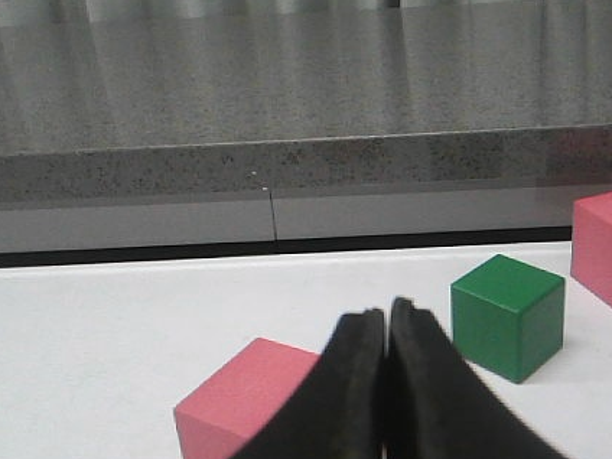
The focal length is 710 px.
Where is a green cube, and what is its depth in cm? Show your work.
Location: (507, 303)
Opposite edges: (508, 257), (508, 378)
Apparent span = 378 - 257 = 121 px
Real span ≈ 7.2 cm
Depth = focal length × real span / apparent span = 710 × 7.2 / 121 = 42.2 cm
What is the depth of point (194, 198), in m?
0.553
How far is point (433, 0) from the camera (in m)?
1.132
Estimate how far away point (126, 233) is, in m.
0.569
